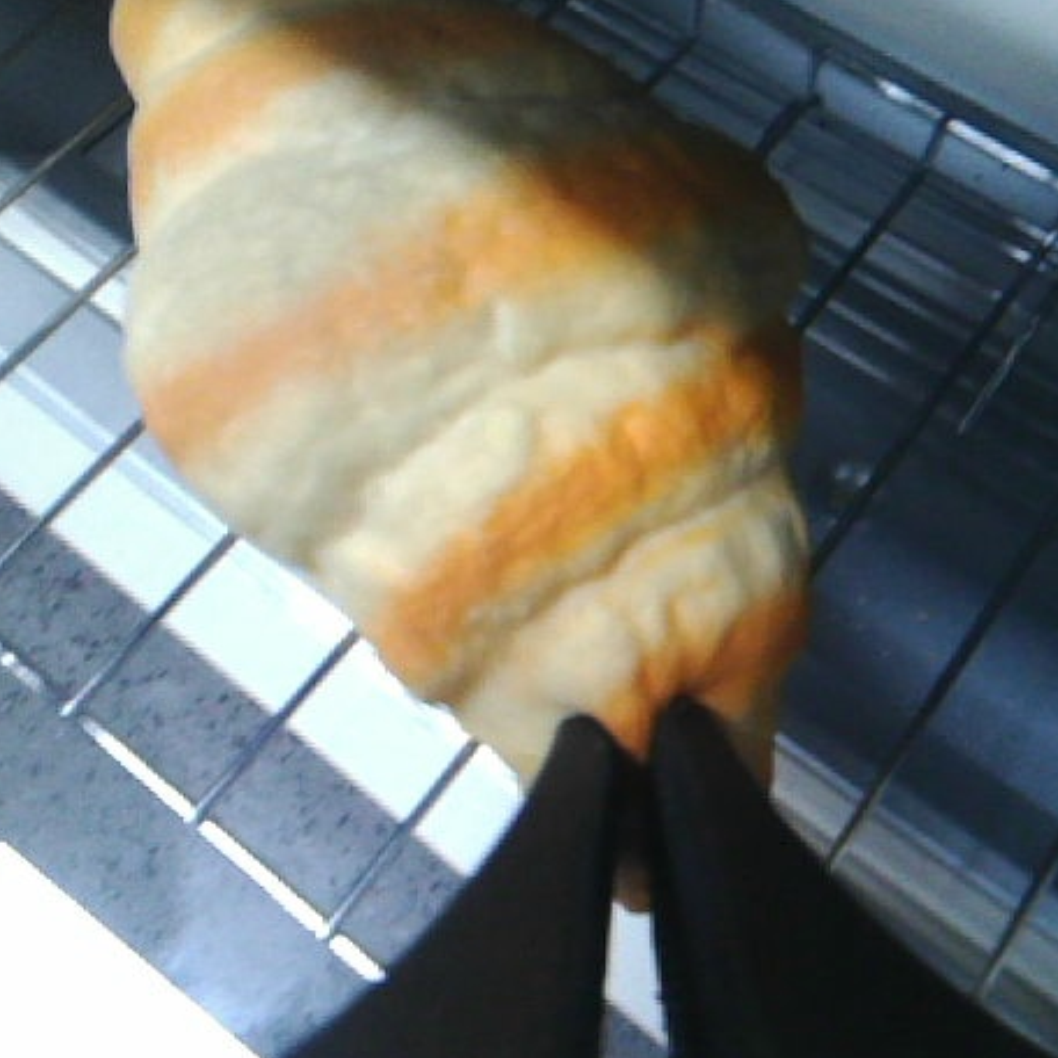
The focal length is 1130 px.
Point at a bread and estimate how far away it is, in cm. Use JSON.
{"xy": [469, 374], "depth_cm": 11.5}
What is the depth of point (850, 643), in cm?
21.3
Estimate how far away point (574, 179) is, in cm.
12.2
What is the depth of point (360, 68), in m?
0.127
